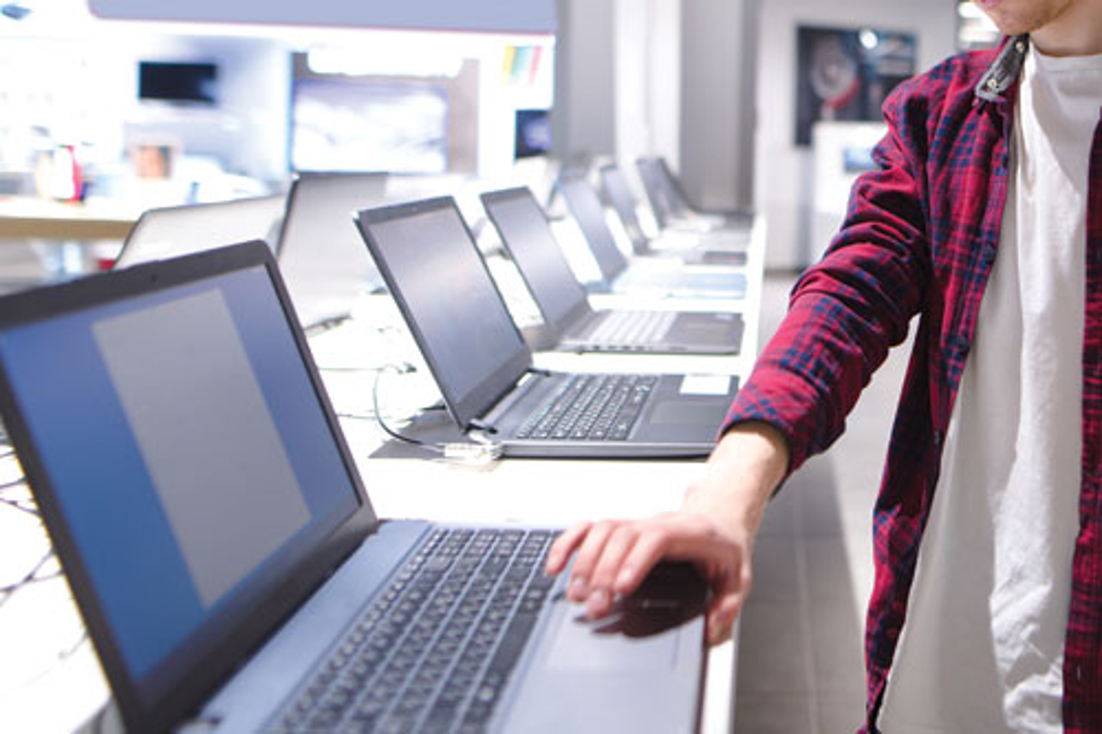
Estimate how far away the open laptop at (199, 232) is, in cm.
187.5
